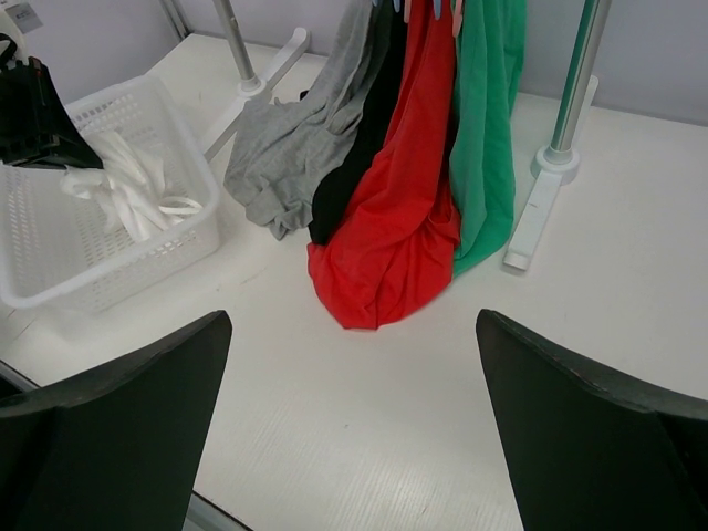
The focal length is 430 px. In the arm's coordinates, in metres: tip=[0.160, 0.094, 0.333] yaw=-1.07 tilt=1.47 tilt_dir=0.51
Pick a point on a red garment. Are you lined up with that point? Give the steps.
Red garment: at (384, 264)
Where the gripper would land if lowered straight down: (397, 473)
Offset right in the picture: about -0.001 m
Offset up in the picture: about 0.219 m
Picture right, in the arm's axes = (cos(yaw), sin(yaw)) = (cos(-1.07), sin(-1.07)) = (0.480, -0.877)
Picture up, in the arm's axes = (-sin(yaw), cos(yaw)) = (0.877, 0.480)
Move = offset right * picture right + offset up * picture up = -0.001 * (0.480, -0.877) + 0.219 * (0.877, 0.480) = (0.192, 0.106) m
Goal = tip + move = (0.160, 0.094) + (0.192, 0.106) = (0.352, 0.200) m
Length of the move = sqrt(0.192^2 + 0.106^2) = 0.219 m
Lined up (within 0.02 m)? 0.219 >= 0.02, so no
